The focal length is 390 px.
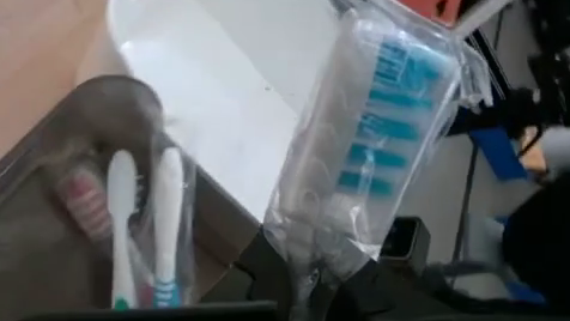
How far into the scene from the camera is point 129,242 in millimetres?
178

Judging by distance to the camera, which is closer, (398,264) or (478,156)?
(398,264)

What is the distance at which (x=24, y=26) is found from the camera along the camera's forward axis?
0.640 feet

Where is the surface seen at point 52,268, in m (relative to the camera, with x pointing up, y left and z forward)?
(-0.054, 0.116, 0.184)

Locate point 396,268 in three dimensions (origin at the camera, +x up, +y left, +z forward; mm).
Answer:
(-88, -91, 320)

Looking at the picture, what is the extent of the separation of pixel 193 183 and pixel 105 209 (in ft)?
0.144

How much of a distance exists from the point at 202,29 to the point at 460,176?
239.4cm

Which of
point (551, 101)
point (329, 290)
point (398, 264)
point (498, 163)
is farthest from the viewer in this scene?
point (498, 163)

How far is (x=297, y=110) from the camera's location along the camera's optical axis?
0.324m

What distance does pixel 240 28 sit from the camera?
0.936ft

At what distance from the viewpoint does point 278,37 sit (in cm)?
28.0

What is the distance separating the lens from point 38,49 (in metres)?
0.198

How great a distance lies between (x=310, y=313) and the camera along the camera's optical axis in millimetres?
82

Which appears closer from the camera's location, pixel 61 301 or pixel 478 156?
pixel 61 301

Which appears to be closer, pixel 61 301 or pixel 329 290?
pixel 329 290

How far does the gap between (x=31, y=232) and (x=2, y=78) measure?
3.09 inches

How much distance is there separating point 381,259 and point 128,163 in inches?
9.14

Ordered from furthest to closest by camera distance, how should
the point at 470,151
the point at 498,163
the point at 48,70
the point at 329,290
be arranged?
the point at 498,163 → the point at 470,151 → the point at 48,70 → the point at 329,290

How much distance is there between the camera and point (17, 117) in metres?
0.186

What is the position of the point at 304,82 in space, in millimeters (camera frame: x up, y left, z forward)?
(61, -15, 304)

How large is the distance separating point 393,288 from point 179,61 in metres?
0.229

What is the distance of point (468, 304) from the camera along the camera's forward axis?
2.289ft
